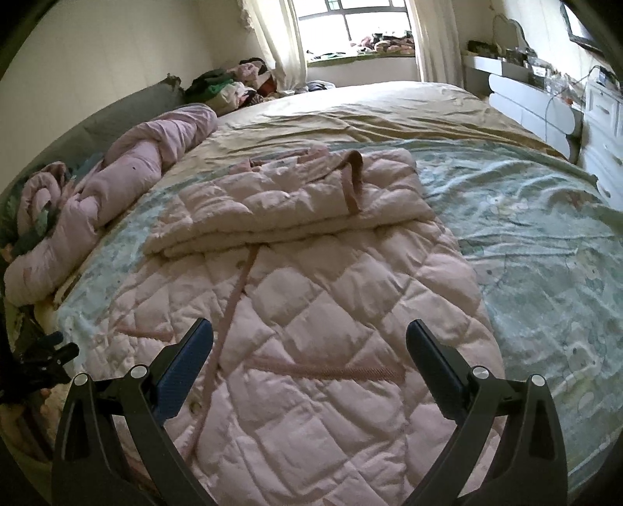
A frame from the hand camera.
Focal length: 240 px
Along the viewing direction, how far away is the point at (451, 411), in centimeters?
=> 6.0 cm.
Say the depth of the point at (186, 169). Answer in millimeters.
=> 842 mm.
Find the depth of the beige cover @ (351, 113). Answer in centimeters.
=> 76.1 cm.
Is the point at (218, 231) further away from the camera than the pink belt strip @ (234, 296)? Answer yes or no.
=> Yes.
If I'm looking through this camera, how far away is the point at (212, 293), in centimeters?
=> 28.0 cm.
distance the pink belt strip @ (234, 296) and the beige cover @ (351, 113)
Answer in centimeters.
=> 79.1 cm.
